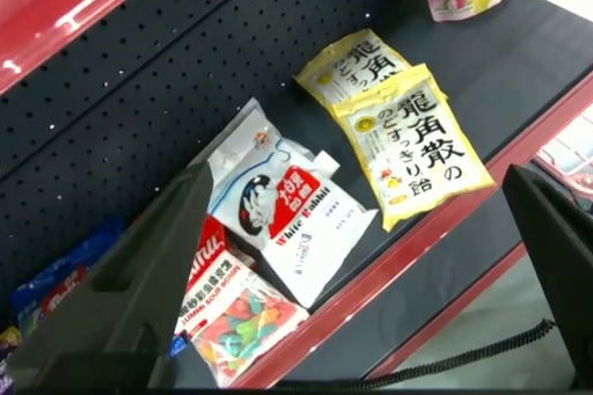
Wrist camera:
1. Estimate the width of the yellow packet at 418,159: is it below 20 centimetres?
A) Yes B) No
A
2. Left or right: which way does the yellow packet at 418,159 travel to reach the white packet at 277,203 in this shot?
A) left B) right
A
